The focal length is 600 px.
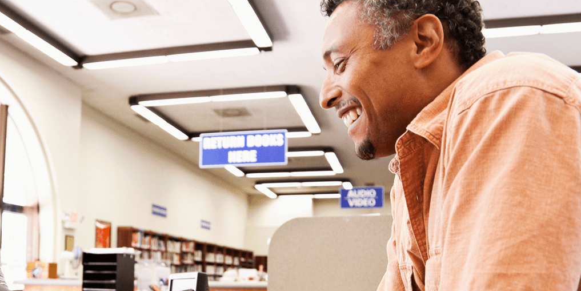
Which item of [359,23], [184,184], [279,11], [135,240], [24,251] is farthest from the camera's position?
[184,184]

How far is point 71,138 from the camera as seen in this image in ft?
26.0

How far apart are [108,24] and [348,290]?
453 centimetres

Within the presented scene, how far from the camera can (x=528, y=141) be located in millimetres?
674

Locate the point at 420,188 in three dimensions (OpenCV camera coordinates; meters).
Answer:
(0.19, 0.06, 0.89)

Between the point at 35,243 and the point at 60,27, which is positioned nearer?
the point at 60,27

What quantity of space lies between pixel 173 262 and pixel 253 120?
3.94 meters

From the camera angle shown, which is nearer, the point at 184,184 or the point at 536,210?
the point at 536,210

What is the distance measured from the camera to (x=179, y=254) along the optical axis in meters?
12.4

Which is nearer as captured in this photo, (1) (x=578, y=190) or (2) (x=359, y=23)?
(1) (x=578, y=190)

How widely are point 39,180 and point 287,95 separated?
11.6ft

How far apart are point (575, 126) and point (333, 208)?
690 inches

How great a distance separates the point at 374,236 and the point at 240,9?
3.52 m

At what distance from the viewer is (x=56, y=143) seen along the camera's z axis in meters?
7.53

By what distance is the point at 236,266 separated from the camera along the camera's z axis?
1608cm

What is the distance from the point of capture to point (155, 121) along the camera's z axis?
31.2 feet

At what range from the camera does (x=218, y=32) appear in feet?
20.9

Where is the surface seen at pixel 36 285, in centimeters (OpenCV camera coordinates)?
(-260, 144, 589)

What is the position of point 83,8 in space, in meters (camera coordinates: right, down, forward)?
(-2.02, -1.34, 5.67)

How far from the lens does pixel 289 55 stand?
23.5ft

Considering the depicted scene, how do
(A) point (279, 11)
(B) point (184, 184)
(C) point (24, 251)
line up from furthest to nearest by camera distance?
(B) point (184, 184), (C) point (24, 251), (A) point (279, 11)

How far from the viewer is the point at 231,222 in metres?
16.3

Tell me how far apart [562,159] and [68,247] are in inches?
311
